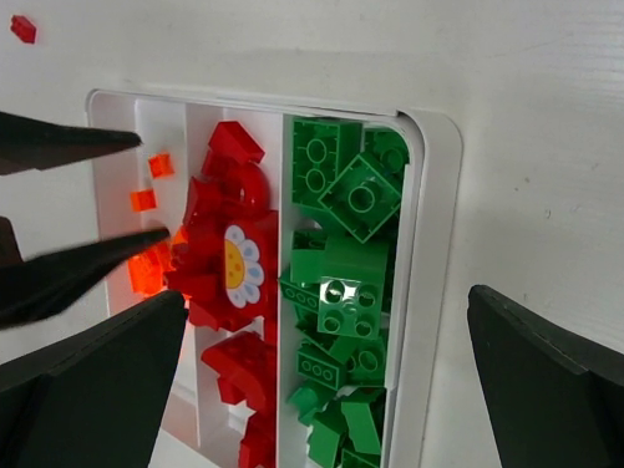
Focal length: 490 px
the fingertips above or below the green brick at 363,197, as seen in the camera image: below
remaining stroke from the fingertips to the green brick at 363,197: 90 millimeters
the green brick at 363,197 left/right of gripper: right
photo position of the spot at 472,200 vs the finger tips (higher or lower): higher
